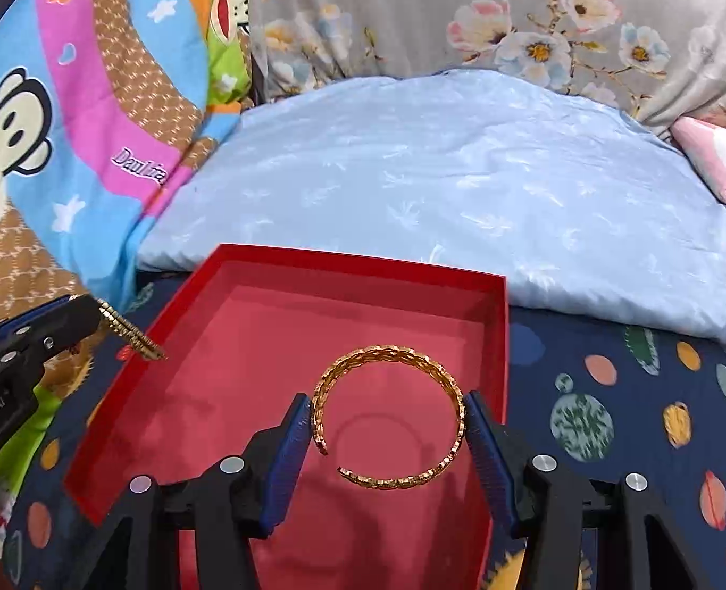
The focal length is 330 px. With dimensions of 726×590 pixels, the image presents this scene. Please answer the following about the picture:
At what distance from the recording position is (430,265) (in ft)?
0.766

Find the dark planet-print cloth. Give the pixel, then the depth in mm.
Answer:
(626, 440), 158 mm

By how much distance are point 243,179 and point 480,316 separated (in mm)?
342

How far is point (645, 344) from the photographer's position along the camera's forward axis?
0.213 m

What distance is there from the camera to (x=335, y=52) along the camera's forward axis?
798mm

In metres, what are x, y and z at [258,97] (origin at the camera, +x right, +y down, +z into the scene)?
(-0.314, -0.579, 0.807)

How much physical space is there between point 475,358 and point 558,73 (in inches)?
36.64

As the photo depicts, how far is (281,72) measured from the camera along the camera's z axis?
0.846 meters

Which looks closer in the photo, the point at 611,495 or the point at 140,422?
the point at 611,495

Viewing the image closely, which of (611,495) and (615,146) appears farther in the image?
(615,146)

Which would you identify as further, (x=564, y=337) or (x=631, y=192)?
(x=631, y=192)

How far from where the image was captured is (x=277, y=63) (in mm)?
817

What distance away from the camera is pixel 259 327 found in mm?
266

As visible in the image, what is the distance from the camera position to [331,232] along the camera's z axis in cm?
29.8

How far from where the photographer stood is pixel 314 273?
0.876 feet

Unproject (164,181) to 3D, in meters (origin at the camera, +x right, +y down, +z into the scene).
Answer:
(-0.291, -0.170, 0.399)

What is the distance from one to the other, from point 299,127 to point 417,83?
433mm

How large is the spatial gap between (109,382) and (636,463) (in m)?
0.443

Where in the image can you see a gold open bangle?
(386, 418)
